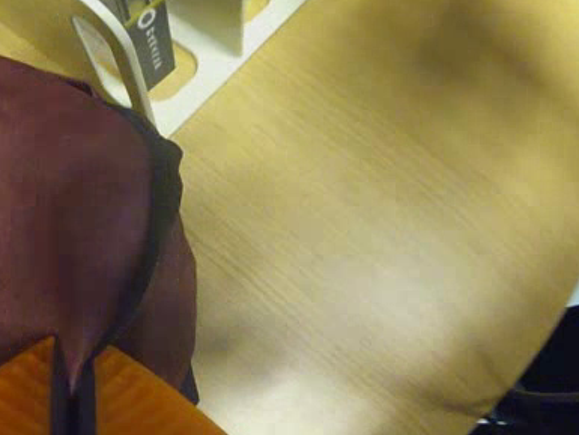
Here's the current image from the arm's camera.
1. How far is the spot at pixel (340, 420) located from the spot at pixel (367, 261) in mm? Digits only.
108
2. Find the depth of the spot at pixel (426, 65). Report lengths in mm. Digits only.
339
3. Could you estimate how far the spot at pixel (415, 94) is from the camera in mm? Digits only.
330
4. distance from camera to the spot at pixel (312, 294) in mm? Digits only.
286
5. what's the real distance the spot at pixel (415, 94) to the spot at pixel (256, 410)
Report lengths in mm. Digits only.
249
